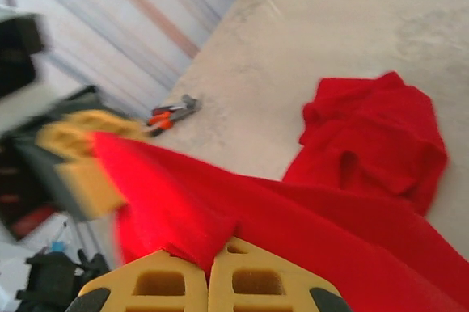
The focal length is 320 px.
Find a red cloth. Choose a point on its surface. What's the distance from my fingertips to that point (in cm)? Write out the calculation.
Where the fingertips would meet: at (210, 251), depth ≈ 9.4 cm
Red cloth: at (370, 140), depth ≈ 33.7 cm
Ahead = object depth - fingertip depth = 33.7 - 9.4 = 24.3 cm
Right of the fingertips ≈ 17.2 cm
Down from the fingertips ≈ -3.0 cm
Straight-line distance = sqrt(ahead^2 + right^2 + down^2) = sqrt(24.3^2 + 17.2^2 + (-3.0)^2) = 29.9 cm
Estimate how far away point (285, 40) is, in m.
0.585
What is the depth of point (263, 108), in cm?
53.1
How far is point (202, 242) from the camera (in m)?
0.076
